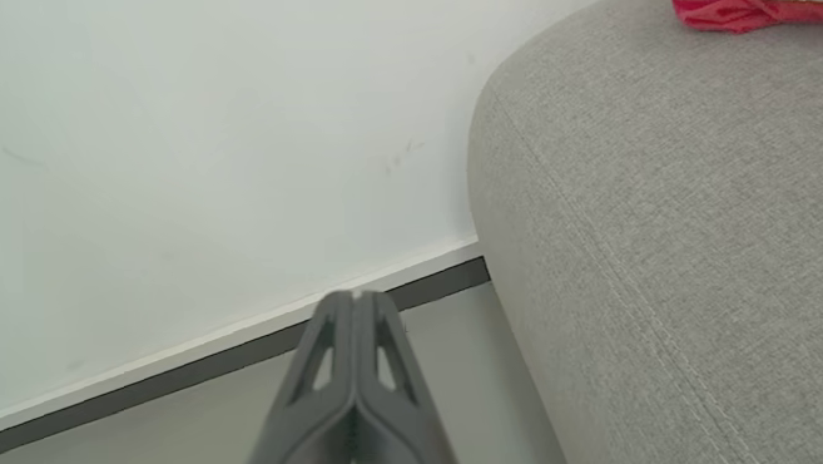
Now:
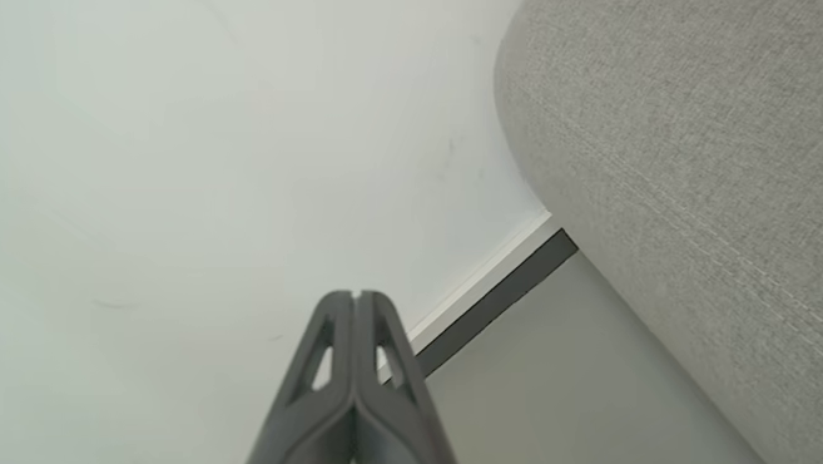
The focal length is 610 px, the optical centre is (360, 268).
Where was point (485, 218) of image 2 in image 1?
[412, 223]
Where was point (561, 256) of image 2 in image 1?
[466, 283]
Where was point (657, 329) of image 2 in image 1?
[546, 363]
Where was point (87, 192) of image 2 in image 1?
[38, 30]
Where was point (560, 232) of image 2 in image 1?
[478, 259]
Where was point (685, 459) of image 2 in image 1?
out of view
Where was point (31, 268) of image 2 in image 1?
out of view
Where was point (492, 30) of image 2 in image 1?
[490, 56]
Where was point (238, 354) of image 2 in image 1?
[125, 257]
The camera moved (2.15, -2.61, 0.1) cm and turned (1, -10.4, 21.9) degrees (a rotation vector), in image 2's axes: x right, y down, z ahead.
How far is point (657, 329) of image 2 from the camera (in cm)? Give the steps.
In image 1: (546, 363)
Lens distortion: small
With the camera's turn undone = (546, 363) rotated by (-1, 10.4, -21.9) degrees = (700, 277)
Parallax in y = 277 - 329 = -52 px
Pixels from centre = 277 - 268 = 9 px
Depth = (focal length * move down - pixels from centre * move ahead) / parallax = (610 * (-2.61) - 9 * 0.1) / (-52) = (-1592.1 - 0.9) / (-52) = -1593 / (-52) = 30.6 cm
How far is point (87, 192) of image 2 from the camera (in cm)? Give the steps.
In image 1: (38, 30)
Lens distortion: small
With the camera's turn undone = (38, 30) rotated by (-1, 10.4, -21.9) degrees = (112, 166)
Parallax in y = 166 - 192 = -26 px
Pixels from centre = 166 - 268 = -102 px
Depth = (focal length * move down - pixels from centre * move ahead) / parallax = (610 * (-2.61) - (-102) * 0.1) / (-26) = (-1592.1 - (-10.2)) / (-26) = -1581.9 / (-26) = 60.8 cm
